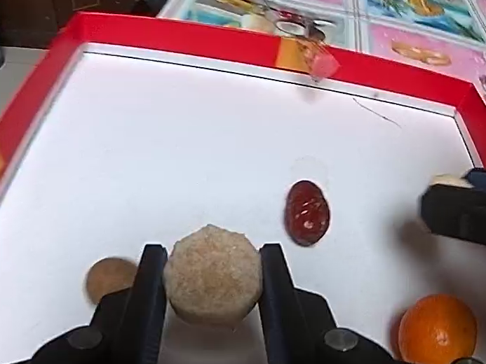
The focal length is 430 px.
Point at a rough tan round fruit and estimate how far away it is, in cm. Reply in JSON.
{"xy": [211, 283], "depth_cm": 9.1}
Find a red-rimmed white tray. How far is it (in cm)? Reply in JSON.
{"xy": [395, 81], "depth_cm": 24.5}
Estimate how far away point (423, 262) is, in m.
0.171
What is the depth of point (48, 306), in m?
0.146
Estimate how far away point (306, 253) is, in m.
0.172
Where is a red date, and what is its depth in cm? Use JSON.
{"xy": [306, 213], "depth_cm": 16.8}
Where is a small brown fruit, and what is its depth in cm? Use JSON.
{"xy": [109, 279], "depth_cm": 13.7}
